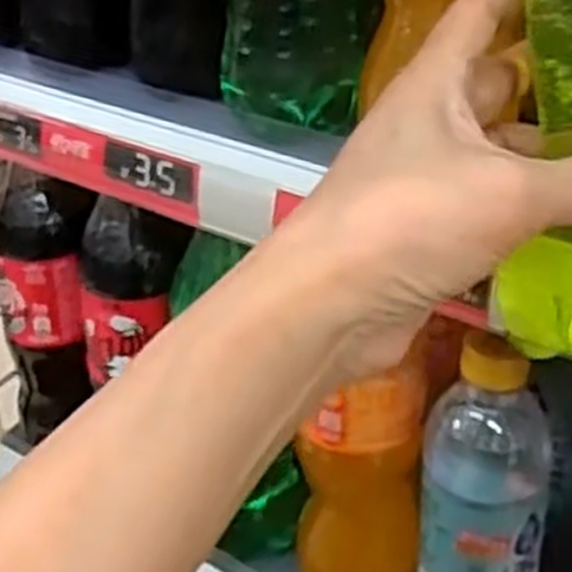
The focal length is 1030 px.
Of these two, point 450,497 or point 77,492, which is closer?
point 77,492

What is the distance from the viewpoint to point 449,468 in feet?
1.674

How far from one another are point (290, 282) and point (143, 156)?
0.759 ft

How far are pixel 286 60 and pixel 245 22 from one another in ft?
0.079

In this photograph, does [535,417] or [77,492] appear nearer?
[77,492]

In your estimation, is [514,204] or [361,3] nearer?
[514,204]

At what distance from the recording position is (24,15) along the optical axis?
521mm

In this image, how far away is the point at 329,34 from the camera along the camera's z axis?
441 mm

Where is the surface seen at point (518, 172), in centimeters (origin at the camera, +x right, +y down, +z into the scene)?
(6.1, -3.0, 27.1)

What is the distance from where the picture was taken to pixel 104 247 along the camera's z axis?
0.587 metres

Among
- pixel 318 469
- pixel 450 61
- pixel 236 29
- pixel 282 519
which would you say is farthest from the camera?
pixel 282 519

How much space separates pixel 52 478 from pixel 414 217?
11.1cm

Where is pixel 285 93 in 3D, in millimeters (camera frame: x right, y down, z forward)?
(0, -85, 450)

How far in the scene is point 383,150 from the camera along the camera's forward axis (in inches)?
11.13

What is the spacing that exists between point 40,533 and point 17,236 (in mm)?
408

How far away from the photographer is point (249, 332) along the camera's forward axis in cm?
26.2

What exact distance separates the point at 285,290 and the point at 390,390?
27.4 cm

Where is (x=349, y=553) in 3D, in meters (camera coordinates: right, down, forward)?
(0.035, 0.147, 0.603)

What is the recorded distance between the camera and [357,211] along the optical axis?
0.272 metres

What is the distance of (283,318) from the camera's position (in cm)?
26.3

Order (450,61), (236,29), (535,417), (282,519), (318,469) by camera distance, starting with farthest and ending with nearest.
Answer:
1. (282,519)
2. (318,469)
3. (535,417)
4. (236,29)
5. (450,61)

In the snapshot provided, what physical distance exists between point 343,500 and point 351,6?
0.917 feet

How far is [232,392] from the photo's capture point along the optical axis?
261 millimetres
